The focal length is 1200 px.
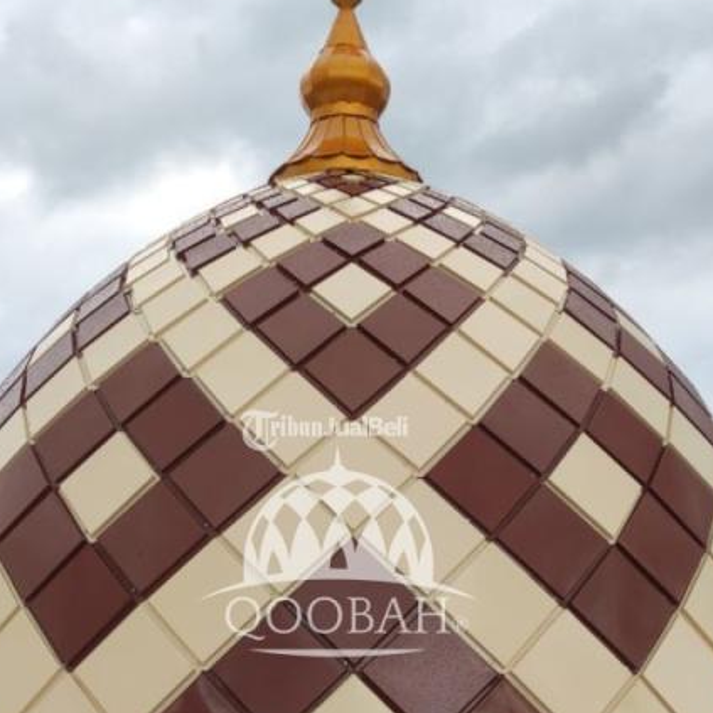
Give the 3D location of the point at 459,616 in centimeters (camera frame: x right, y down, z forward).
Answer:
(40, 101, 461)

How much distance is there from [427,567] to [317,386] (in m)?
1.05

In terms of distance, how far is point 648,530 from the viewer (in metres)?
5.20

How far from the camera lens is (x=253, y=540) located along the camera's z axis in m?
4.79

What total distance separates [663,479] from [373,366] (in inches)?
56.0

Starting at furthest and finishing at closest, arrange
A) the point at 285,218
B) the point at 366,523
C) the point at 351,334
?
the point at 285,218
the point at 351,334
the point at 366,523

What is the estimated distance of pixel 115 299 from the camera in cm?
660

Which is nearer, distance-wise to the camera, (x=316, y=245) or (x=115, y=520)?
(x=115, y=520)

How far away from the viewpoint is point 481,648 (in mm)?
4559

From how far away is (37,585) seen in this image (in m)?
5.05

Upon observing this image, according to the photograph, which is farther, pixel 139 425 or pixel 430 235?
pixel 430 235

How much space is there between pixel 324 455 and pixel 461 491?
588 millimetres

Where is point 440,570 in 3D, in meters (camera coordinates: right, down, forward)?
(0.33, 0.85, 4.71)

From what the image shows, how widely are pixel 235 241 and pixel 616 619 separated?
3.01 m

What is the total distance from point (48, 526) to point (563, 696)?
2.33 metres

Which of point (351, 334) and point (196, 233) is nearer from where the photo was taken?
point (351, 334)

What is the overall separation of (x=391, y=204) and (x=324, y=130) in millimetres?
1660

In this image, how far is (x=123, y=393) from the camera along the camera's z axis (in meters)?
5.66

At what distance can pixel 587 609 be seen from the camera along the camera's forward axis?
4.79 meters

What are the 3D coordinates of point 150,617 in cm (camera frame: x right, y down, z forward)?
(-82, 104, 471)

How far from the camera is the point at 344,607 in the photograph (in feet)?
15.0

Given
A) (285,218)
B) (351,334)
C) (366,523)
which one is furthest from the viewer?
(285,218)

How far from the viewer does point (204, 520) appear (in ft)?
16.1
